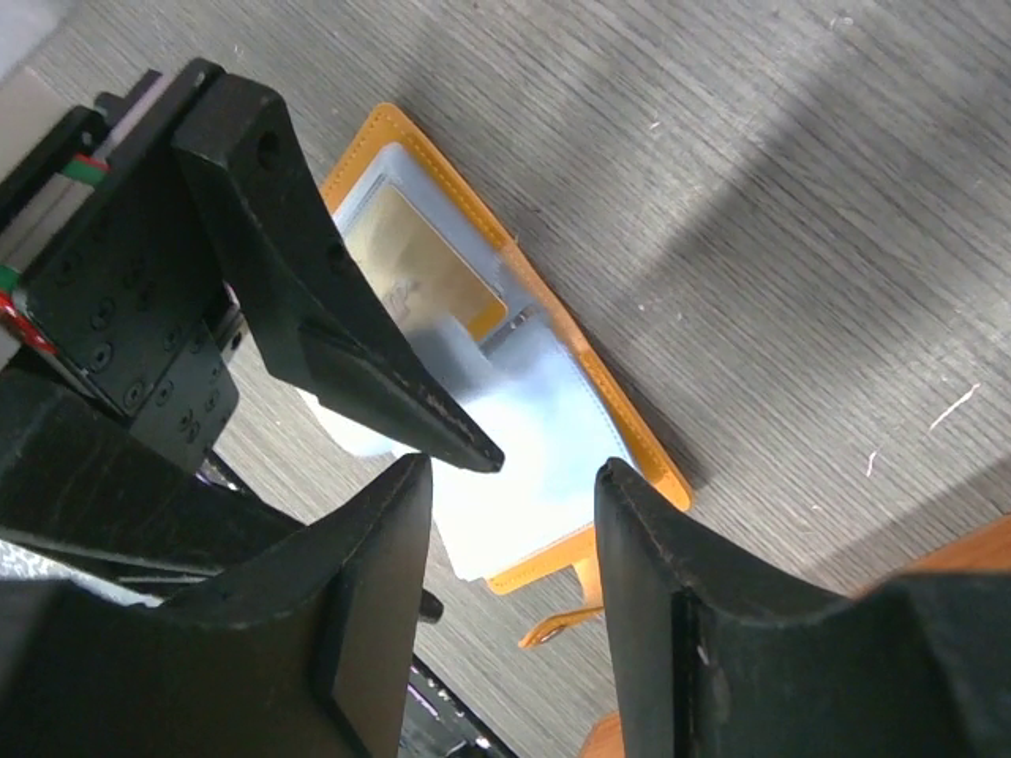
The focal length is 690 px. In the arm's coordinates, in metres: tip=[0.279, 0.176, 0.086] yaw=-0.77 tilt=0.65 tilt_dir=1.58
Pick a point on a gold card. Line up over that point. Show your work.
Gold card: at (425, 285)
Where the gripper would land: (630, 353)
Gap right in the image ≈ -0.066 m
Gap up in the image ≈ 0.016 m
Image right, in the arm's axes = (cos(yaw), sin(yaw)) = (cos(-0.77), sin(-0.77)) = (0.718, -0.696)
Image up, in the arm's axes = (-sin(yaw), cos(yaw)) = (0.696, 0.718)
Move = gap right × image right + gap up × image up = -0.066 × (0.718, -0.696) + 0.016 × (0.696, 0.718) = (-0.036, 0.057) m
New position = tip + move = (0.279, 0.176) + (-0.036, 0.057) = (0.243, 0.233) m
Distance to move = √((-0.036)² + 0.057²) = 0.067 m
Lined up before the move (within 0.02 m)? 0.067 ≥ 0.02, so no
